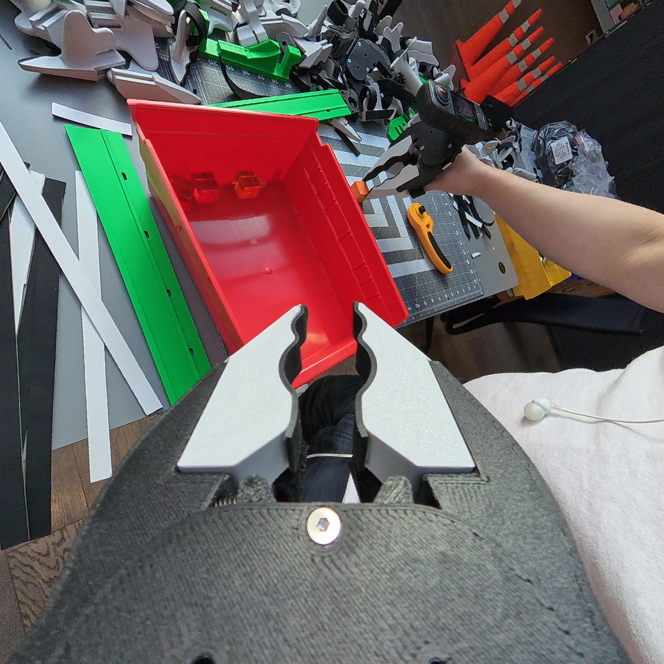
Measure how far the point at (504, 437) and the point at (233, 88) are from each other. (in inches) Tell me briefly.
Straight line: 21 inches.
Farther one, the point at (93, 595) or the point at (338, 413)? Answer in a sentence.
The farther one is the point at (338, 413).
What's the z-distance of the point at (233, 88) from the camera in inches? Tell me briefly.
Somewhere near 16 inches.
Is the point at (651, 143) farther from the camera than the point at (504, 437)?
Yes.
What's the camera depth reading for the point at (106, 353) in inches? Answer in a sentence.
I'd estimate 11 inches.
